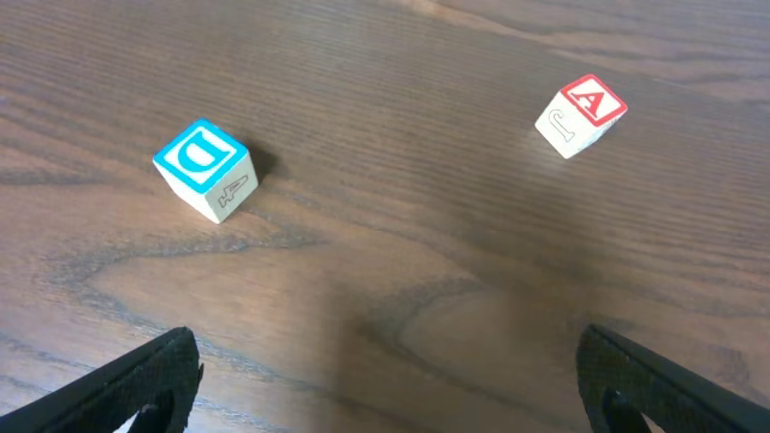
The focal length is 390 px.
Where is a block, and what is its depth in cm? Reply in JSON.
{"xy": [205, 166], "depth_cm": 16.5}
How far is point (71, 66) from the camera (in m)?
0.21
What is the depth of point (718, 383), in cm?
18.2
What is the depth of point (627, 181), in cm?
22.8
